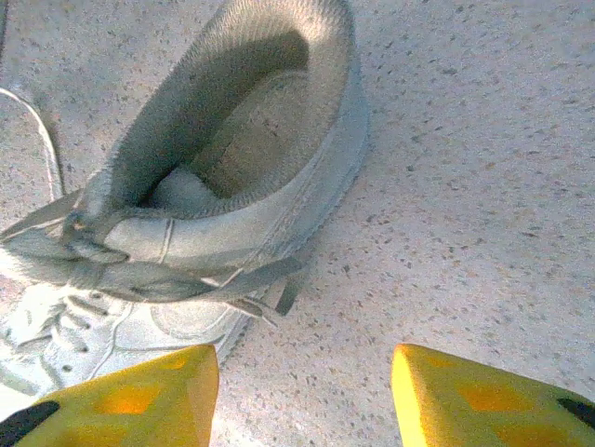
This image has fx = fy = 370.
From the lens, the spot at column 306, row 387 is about 20.8 centimeters away.
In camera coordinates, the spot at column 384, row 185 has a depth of 21.0 centimeters.
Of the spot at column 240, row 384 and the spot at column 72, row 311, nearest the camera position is the spot at column 72, row 311.
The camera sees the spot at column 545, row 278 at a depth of 19.6 centimeters.
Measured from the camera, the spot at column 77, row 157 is 23.6 centimeters away.
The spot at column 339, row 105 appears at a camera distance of 11.5 centimeters.
